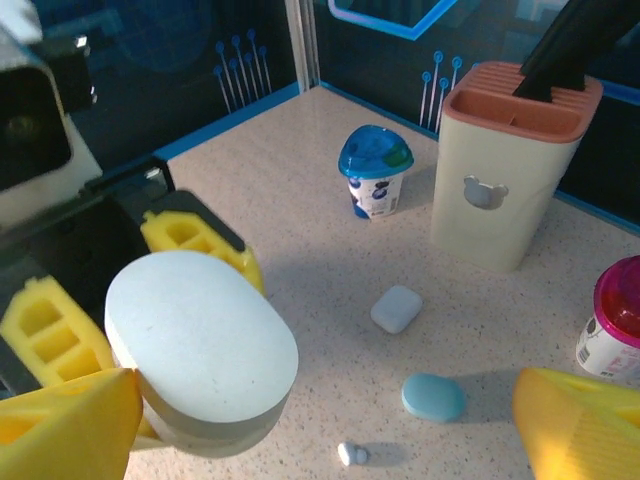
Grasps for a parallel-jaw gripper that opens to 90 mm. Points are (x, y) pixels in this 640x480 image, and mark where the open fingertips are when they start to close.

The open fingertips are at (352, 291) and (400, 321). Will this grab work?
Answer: No

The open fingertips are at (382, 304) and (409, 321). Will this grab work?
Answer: No

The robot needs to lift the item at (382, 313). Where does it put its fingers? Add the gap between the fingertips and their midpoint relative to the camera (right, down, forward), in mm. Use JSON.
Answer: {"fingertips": [[375, 296], [419, 328]], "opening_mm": 65, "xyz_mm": [90, 81, 466]}

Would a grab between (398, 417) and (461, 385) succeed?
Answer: Yes

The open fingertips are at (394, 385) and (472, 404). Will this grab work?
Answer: Yes

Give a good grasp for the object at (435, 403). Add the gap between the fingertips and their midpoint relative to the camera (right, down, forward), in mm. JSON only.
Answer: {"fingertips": [[424, 432], [438, 373]], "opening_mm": 63, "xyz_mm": [111, 158, 391]}

